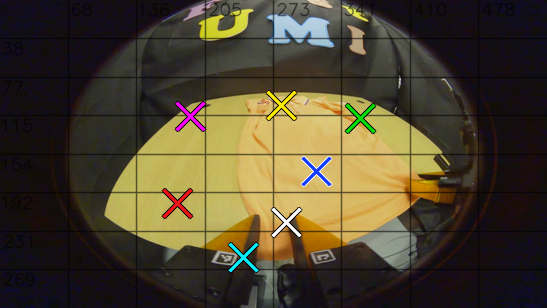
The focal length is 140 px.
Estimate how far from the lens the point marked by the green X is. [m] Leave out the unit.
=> 0.425
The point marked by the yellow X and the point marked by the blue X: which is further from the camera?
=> point marked by the yellow X
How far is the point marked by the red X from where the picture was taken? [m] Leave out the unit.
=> 0.168
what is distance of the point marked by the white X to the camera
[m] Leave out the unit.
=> 0.149
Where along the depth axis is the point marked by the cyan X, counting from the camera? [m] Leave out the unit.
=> 0.065
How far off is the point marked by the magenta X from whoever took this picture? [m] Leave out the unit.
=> 0.486
